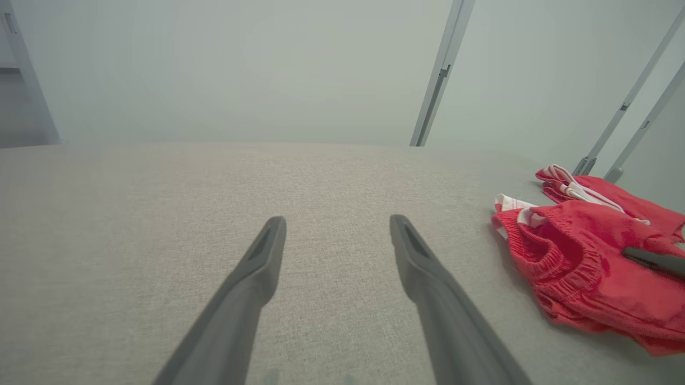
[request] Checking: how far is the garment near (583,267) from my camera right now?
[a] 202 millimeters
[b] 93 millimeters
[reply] a
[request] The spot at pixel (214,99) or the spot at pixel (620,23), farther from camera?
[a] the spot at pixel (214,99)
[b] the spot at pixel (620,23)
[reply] b
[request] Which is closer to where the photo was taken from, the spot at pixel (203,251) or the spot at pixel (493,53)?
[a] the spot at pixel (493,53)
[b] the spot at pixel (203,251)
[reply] b
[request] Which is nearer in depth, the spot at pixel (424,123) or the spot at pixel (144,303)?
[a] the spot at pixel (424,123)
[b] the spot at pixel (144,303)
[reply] b
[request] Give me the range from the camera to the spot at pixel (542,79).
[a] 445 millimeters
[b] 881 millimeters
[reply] b
